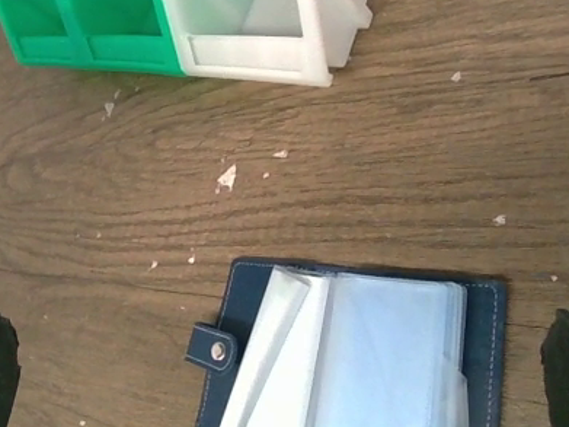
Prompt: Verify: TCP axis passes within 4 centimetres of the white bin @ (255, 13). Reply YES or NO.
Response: YES

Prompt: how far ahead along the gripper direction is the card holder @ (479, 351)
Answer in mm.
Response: Roughly 114 millimetres ahead of the tips.

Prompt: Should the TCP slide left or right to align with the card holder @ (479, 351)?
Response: Hmm, right.

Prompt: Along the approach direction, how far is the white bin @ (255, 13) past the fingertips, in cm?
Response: Approximately 35.1 centimetres.

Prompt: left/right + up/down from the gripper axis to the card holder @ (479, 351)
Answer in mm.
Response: It's 88 millimetres to the right and 117 millimetres down in the gripper's frame.

